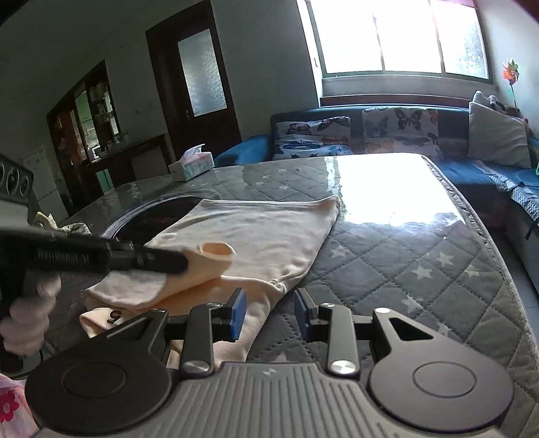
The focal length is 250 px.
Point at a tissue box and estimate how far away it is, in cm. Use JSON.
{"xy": [191, 161], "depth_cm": 72.9}
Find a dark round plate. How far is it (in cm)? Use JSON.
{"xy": [158, 215], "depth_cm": 54.6}
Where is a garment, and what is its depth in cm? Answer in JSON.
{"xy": [263, 229], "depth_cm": 37.2}
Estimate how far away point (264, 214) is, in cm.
41.3
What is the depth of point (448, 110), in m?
1.413
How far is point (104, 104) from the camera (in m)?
2.690
